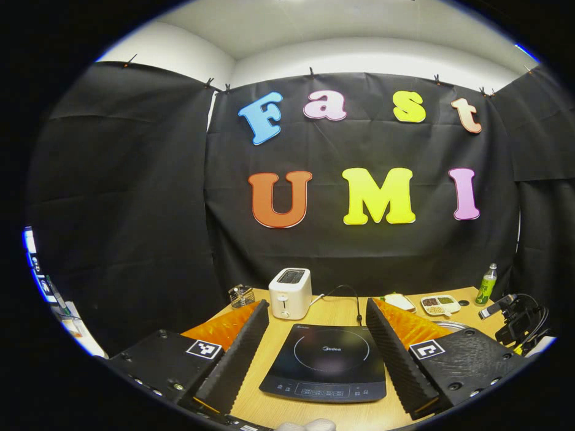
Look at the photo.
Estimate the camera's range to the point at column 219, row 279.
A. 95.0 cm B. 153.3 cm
A. 95.0 cm
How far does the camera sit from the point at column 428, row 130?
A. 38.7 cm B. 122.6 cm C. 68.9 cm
C. 68.9 cm
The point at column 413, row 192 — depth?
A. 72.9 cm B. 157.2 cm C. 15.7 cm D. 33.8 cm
A. 72.9 cm
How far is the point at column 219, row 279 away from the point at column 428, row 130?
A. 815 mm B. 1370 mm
B. 1370 mm
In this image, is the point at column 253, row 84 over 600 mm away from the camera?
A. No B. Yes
B. Yes
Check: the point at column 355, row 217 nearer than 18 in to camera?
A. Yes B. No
B. No
